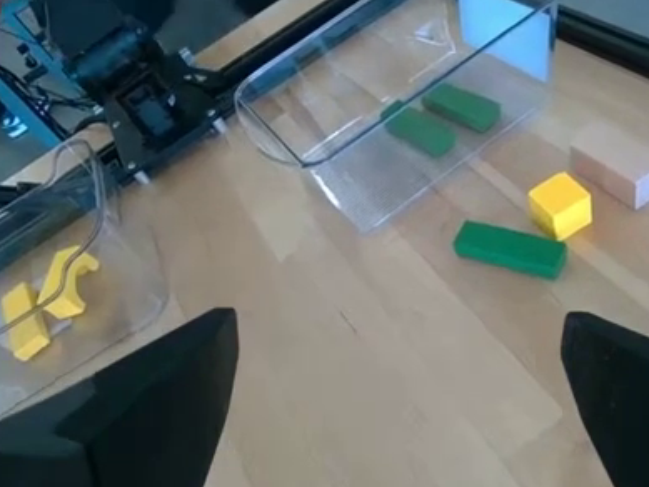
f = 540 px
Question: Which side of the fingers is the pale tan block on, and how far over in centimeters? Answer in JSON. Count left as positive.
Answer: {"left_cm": -17.6}

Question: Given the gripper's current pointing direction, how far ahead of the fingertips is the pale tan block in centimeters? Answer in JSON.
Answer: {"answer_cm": 25.6}

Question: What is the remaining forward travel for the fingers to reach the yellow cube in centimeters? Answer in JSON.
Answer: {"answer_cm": 25.0}

